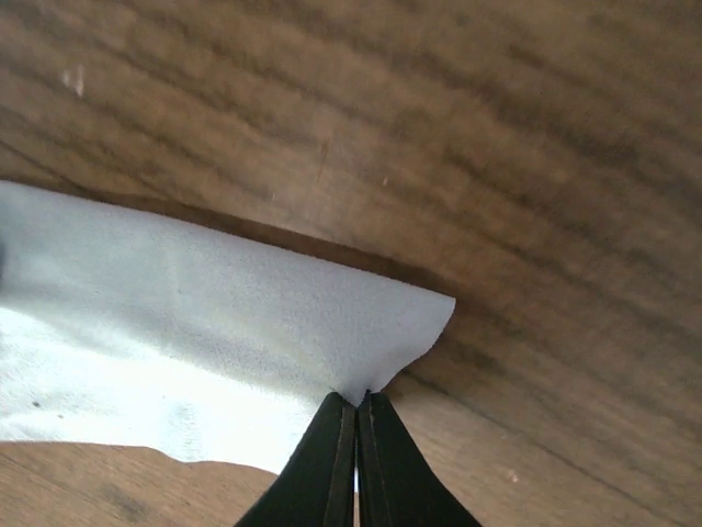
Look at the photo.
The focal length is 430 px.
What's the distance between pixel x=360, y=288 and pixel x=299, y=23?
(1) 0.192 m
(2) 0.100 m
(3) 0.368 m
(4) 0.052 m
4
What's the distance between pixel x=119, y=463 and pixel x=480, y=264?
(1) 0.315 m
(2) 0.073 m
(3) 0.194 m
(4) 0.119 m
4
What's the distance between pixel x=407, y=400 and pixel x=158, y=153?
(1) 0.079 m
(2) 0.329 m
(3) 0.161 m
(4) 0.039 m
1
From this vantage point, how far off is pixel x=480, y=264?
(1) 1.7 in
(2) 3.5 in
2
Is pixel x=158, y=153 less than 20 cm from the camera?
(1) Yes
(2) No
1
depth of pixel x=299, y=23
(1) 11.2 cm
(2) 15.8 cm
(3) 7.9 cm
3
